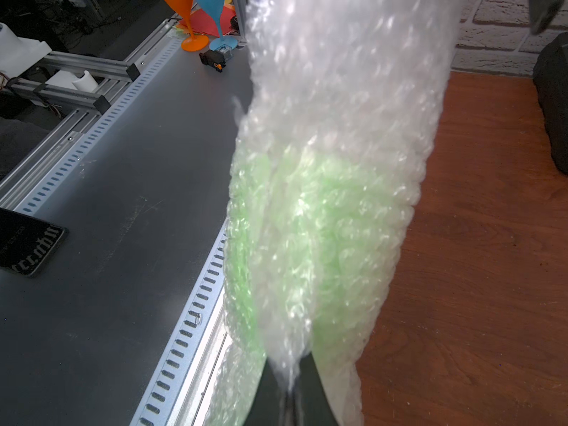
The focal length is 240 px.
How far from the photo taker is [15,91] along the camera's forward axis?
55.3cm

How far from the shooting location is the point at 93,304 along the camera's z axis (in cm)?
34.8

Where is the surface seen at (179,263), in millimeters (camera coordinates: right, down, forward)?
(-154, 69, 358)

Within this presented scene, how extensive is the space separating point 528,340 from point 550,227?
6.00 inches

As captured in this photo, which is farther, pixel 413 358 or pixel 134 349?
pixel 134 349

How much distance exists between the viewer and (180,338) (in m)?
0.313

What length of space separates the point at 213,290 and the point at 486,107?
0.546 meters

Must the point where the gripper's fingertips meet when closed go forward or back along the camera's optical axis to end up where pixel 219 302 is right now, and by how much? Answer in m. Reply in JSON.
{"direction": "forward", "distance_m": 0.231}

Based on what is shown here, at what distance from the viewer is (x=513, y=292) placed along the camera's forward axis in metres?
0.286

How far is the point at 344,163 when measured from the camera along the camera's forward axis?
74 mm

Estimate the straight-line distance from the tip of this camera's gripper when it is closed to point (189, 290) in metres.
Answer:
0.282

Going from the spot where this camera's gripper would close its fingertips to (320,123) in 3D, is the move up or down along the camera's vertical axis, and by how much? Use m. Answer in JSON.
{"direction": "up", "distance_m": 0.074}

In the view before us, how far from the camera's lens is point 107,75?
58.6 centimetres

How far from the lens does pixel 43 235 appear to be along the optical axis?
1.319 ft

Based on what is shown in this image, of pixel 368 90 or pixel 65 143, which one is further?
pixel 65 143

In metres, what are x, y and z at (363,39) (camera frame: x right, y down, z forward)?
(0.022, -0.045, 0.065)

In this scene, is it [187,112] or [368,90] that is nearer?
[368,90]

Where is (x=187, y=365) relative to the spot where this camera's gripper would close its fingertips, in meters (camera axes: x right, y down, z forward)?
(-0.122, 0.125, 0.203)

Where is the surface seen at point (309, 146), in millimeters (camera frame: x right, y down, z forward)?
(8, -19, 73)

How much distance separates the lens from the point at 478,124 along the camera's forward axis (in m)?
0.404

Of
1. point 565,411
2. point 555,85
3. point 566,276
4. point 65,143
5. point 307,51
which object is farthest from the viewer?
point 65,143

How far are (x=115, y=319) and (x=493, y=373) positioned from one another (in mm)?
465

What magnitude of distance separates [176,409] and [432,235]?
0.381 m

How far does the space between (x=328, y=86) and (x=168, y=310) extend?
350 mm

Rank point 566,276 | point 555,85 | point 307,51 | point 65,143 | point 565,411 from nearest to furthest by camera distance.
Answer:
point 307,51
point 565,411
point 566,276
point 555,85
point 65,143

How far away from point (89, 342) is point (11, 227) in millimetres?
257

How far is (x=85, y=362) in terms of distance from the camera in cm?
31.6
